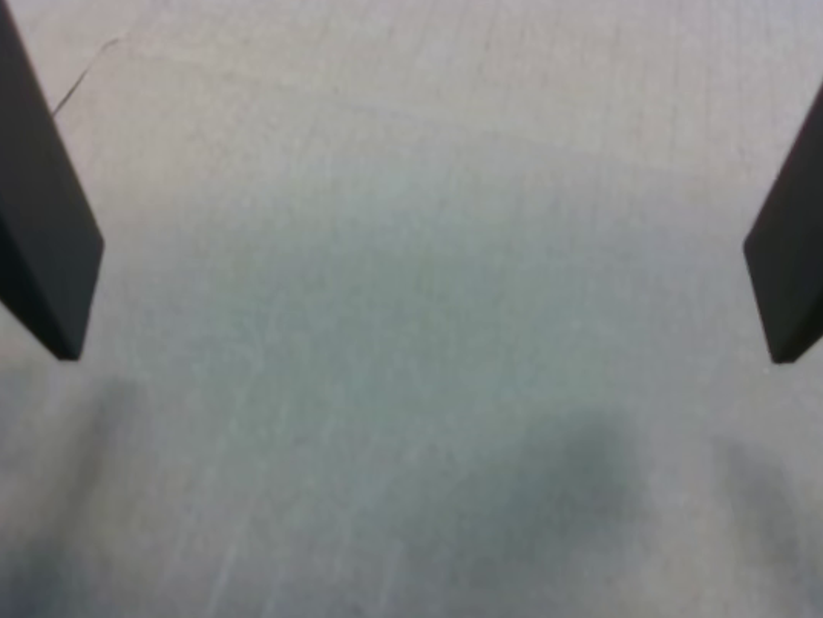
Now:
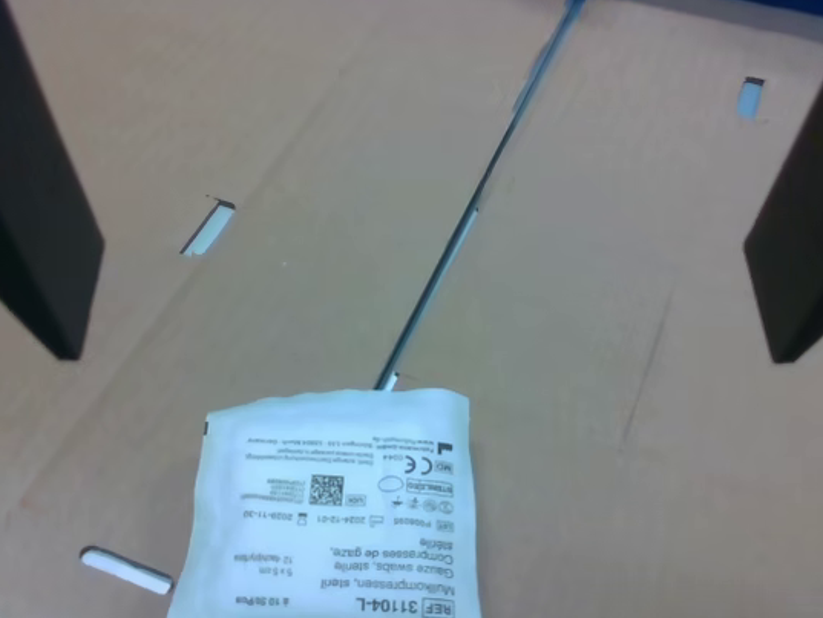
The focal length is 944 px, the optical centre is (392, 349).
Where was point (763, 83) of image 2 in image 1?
out of view
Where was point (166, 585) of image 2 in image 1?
out of view
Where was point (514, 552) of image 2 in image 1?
out of view
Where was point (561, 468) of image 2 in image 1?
out of view
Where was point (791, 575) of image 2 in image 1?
[181, 590]
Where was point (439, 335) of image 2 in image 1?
out of view
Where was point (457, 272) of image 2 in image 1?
out of view
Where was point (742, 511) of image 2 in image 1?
[108, 461]
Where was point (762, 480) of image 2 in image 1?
[170, 394]
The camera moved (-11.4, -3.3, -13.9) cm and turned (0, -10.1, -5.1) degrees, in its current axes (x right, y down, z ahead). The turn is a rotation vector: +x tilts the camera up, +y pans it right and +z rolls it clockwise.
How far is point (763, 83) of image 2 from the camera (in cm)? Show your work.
Match in image 1: out of view, so can't triangulate
Estimated depth ≈ 39.5 cm
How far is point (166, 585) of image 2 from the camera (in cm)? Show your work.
Match in image 1: out of view, so can't triangulate
Estimated depth ≈ 24.9 cm
